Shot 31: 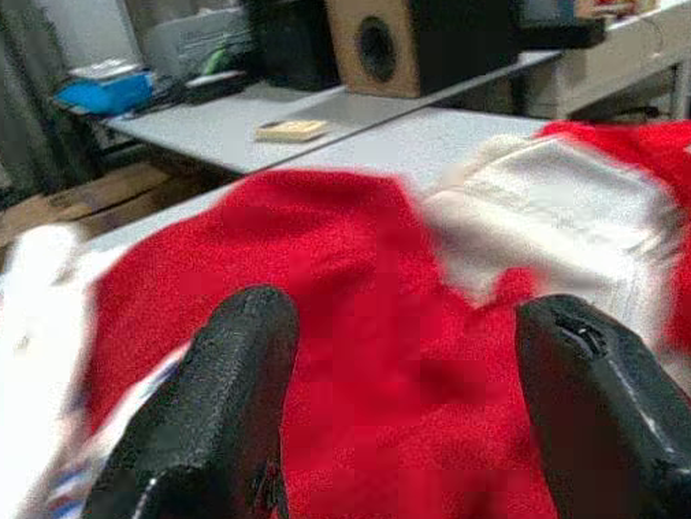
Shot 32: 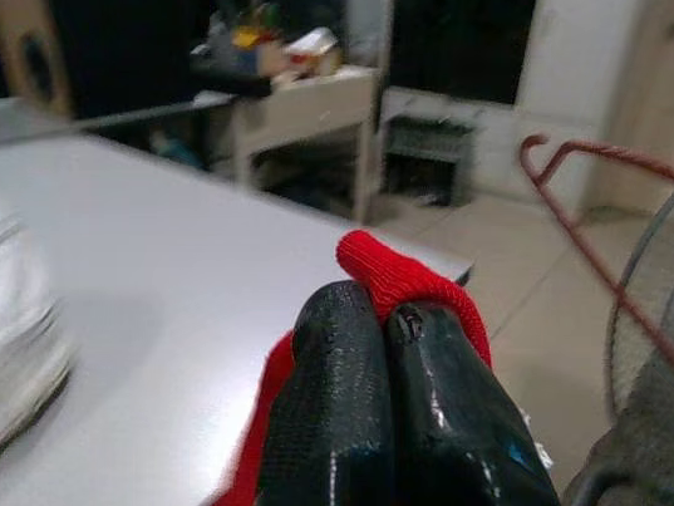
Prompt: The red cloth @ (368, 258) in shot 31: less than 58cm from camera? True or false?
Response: true

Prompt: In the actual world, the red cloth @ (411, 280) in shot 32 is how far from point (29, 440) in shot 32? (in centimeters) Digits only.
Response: 27

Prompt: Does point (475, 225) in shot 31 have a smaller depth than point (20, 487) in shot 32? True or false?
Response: false

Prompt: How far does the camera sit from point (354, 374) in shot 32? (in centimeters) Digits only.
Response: 6

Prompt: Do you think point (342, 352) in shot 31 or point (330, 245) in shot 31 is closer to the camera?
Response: point (342, 352) in shot 31

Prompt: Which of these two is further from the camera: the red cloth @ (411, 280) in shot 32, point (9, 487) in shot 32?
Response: point (9, 487) in shot 32

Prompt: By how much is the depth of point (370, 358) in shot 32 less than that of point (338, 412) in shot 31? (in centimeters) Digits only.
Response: 14

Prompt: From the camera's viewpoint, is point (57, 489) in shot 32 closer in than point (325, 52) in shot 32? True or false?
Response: true

